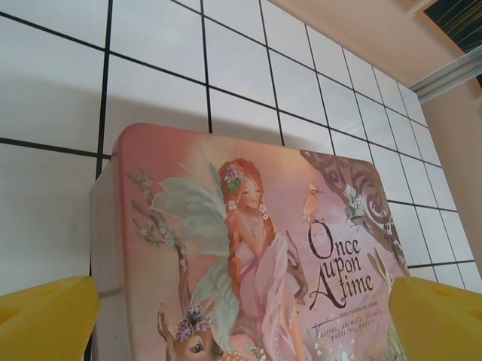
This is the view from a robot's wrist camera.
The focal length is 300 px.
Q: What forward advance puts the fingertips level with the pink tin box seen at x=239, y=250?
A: about 6.2 centimeters
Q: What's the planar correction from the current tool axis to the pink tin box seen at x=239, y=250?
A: 0.2 centimeters left and 3.4 centimeters down
